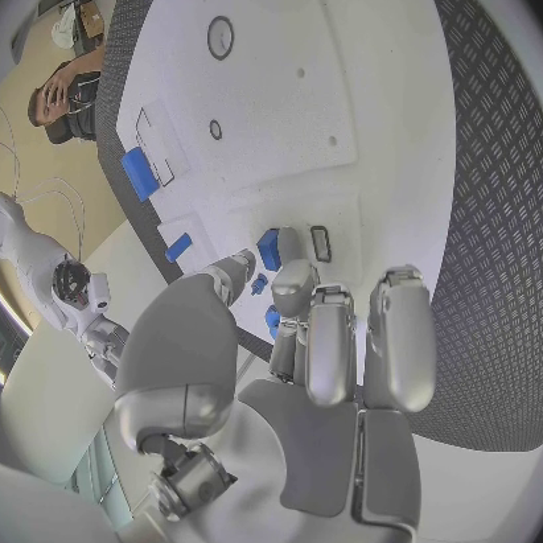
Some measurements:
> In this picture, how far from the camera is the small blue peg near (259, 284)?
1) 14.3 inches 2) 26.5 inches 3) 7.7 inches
3
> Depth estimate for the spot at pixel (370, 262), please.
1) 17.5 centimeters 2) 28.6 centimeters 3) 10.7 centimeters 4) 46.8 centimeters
3
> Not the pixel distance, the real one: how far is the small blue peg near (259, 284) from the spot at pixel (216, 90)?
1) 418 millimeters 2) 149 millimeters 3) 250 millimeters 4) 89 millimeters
2
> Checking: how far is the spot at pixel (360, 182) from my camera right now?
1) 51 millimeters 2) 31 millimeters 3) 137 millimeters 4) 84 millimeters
4
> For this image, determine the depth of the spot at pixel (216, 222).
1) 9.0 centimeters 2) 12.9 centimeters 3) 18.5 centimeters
3
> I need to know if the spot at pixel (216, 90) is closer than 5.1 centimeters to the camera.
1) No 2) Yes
1
